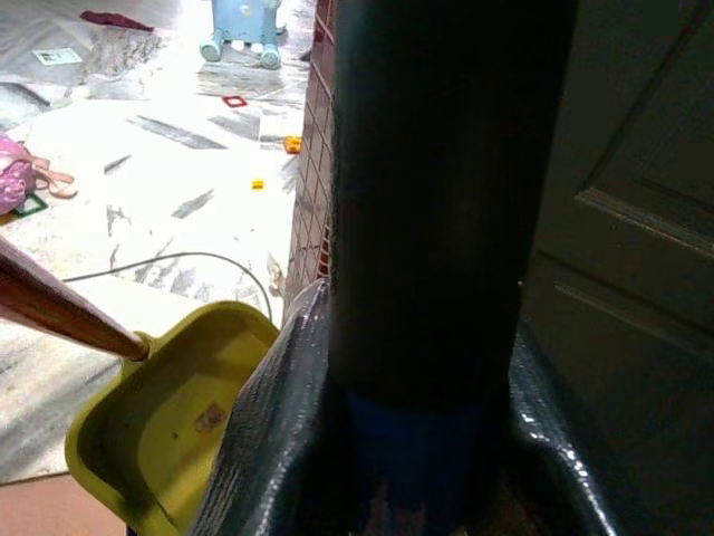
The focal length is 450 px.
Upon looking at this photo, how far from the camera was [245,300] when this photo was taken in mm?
1046

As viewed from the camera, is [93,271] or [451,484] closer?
[451,484]

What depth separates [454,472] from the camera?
0.062m

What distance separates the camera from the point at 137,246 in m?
1.105

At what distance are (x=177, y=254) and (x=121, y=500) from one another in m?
0.701

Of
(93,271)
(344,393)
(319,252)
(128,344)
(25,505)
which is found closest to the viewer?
(344,393)

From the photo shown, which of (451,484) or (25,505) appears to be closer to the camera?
(451,484)

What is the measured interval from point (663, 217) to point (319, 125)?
0.360 metres

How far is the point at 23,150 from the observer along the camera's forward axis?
1124 millimetres

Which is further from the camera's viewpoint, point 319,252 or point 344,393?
point 319,252

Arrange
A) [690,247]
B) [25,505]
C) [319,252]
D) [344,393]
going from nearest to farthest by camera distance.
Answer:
[344,393]
[690,247]
[319,252]
[25,505]

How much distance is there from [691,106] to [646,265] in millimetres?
158

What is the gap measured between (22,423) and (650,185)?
1.004 m

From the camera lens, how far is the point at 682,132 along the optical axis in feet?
1.239

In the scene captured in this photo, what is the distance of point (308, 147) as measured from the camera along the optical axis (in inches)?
22.71

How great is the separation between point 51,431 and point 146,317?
10.40 inches

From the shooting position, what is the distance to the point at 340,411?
5.9cm

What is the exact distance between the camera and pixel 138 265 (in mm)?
1065

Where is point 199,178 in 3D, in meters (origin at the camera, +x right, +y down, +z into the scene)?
(-0.460, -0.244, 1.324)

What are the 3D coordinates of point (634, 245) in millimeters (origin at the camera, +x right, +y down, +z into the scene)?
(276, -17, 448)

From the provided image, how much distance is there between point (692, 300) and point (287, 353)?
0.523 metres

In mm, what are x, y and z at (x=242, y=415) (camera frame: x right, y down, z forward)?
(-15, 21, 61)

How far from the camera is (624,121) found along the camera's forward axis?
0.391m
